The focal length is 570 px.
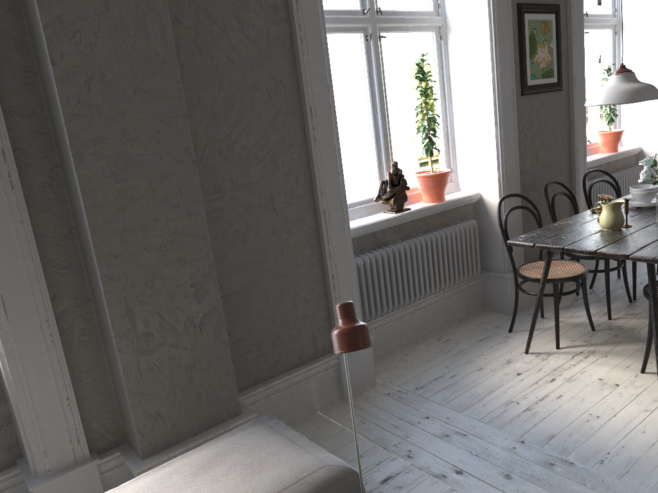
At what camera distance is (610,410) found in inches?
111

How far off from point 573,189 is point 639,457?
8.52 ft

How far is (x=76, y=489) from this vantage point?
2.33 metres

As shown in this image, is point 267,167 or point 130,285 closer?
point 130,285

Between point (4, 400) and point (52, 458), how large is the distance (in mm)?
336

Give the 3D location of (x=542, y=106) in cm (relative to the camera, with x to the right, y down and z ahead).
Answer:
(140, -103, 421)

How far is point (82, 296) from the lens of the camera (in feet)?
7.60

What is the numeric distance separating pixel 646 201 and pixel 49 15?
3533 mm

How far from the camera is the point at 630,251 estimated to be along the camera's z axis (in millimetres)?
2883

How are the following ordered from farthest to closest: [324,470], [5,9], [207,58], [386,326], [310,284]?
[386,326]
[310,284]
[207,58]
[5,9]
[324,470]

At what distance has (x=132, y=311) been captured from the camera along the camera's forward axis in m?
2.25

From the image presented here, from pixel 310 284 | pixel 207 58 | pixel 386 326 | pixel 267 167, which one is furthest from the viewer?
pixel 386 326

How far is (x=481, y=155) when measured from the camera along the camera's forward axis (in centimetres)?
402

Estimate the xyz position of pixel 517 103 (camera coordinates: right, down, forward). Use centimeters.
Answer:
(116, -101, 401)

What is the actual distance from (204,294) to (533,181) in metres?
2.76

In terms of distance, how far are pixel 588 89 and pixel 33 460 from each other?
40.3ft

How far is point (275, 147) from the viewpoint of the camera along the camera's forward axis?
9.22 feet

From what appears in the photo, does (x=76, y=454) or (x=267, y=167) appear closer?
(x=76, y=454)

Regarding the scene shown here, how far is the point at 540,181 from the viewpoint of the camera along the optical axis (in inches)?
169

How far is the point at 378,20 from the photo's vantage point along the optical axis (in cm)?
361

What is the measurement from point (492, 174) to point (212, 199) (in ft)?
7.01

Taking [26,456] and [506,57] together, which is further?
[506,57]

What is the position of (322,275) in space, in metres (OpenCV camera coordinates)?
(-0.17, 0.15, 3.08)
